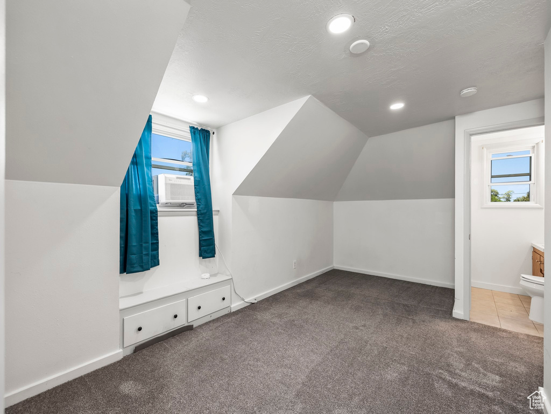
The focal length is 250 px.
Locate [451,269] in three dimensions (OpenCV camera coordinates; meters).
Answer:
(2.65, 0.94, 3.81)

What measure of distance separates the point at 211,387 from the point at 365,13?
2.48 metres

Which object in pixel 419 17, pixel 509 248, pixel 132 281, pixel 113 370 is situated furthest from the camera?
pixel 509 248

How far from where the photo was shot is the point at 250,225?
10.6 feet

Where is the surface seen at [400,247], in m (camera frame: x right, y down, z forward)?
(2.12, 0.69, 4.28)

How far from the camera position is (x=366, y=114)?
2.91 metres

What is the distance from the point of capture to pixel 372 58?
6.02ft

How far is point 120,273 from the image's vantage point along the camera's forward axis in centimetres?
235

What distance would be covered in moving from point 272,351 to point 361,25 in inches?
95.5

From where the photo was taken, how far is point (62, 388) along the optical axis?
5.54 ft

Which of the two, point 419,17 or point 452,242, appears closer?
point 419,17

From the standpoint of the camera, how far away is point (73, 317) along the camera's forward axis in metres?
1.80

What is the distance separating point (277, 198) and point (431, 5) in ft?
8.49

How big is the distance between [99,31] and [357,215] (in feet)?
14.3

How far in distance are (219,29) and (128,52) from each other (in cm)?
54

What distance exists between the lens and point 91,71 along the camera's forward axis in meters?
1.40

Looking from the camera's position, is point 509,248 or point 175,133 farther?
point 509,248

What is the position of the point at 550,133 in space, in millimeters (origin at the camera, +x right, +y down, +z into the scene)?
(1611, -428, 1482)

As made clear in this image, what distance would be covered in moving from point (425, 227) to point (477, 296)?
1129 millimetres

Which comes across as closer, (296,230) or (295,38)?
(295,38)

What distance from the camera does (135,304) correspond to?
2145 mm

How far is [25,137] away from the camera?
4.87 ft

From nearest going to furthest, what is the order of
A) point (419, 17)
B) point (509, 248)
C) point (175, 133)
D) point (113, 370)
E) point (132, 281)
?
1. point (419, 17)
2. point (113, 370)
3. point (132, 281)
4. point (175, 133)
5. point (509, 248)
